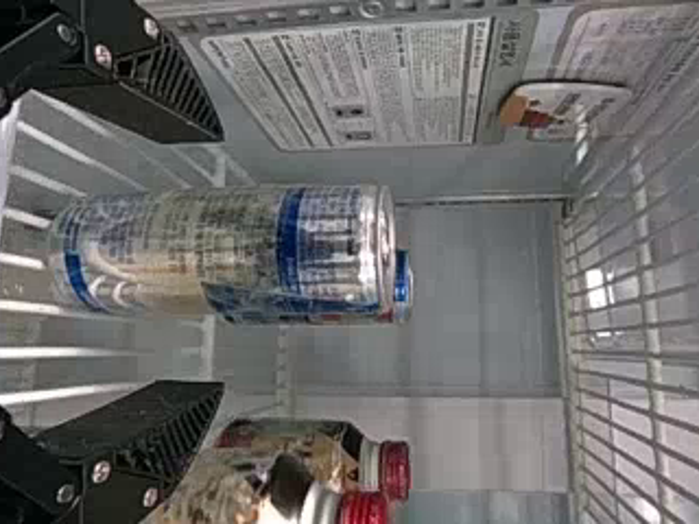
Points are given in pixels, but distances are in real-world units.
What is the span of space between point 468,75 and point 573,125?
3.40 inches

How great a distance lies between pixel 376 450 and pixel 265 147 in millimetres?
227

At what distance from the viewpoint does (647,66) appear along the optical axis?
232mm

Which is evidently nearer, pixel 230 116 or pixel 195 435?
pixel 195 435

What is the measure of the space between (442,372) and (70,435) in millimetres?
386

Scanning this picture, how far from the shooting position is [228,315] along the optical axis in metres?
0.20

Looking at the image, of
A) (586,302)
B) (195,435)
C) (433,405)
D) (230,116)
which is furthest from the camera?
(433,405)

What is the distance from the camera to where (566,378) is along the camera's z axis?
43.0 centimetres

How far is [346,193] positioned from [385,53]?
94 millimetres

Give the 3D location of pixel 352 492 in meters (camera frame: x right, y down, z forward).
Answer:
(0.002, 0.093, 0.191)

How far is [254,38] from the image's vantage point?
227 millimetres

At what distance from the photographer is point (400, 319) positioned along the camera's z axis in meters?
0.32

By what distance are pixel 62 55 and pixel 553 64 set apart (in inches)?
8.58

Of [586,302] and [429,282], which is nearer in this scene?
[586,302]

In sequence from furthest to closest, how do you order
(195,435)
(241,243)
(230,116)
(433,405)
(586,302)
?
(433,405) > (586,302) > (230,116) > (241,243) > (195,435)

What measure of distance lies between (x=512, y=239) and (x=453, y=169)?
129mm

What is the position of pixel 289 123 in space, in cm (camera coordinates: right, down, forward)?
(-3.9, -9.0, 31.3)

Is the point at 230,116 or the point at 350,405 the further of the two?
the point at 350,405

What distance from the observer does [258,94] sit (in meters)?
0.28

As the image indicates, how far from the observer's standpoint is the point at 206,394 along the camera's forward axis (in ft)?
0.54

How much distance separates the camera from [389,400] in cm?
46.0

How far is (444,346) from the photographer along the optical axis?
47.1 centimetres

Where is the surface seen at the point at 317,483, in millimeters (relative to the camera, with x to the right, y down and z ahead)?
(-13, 90, 194)
